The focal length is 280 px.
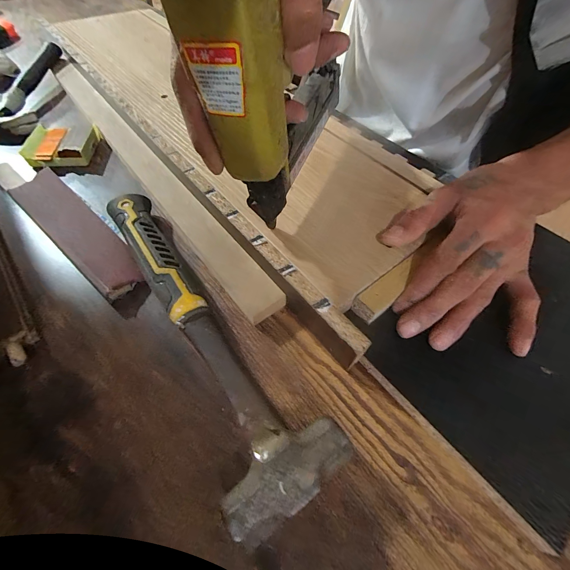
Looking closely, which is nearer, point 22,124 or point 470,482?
point 470,482

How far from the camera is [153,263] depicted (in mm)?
216

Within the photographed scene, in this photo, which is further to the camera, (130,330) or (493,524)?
(130,330)

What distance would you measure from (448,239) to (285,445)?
17.3 centimetres

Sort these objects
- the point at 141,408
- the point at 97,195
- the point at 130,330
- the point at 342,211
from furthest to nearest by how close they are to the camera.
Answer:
1. the point at 97,195
2. the point at 342,211
3. the point at 130,330
4. the point at 141,408

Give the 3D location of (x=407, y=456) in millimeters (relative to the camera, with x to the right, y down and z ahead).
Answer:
(74, 104, 172)

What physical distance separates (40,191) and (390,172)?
0.346 metres

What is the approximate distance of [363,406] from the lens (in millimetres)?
188

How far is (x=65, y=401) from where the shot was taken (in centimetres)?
18.4

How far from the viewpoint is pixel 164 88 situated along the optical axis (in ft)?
1.187

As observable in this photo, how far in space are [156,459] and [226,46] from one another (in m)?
0.215

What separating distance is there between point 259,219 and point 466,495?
8.94 inches

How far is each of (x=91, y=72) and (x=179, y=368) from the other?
0.436 metres

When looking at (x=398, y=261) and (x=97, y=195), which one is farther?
(x=97, y=195)

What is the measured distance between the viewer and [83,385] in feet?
0.621

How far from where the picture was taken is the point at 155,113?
0.328 m

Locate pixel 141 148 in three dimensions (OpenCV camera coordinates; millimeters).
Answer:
(-162, -155, 319)

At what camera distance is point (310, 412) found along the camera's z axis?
18.4 centimetres

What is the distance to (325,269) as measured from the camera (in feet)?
0.678

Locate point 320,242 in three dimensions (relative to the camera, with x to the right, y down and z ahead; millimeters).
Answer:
(28, -33, 221)

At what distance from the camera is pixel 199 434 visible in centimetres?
17.6

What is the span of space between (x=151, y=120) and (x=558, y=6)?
368mm

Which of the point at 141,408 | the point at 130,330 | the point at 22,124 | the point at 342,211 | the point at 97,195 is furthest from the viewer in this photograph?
the point at 22,124
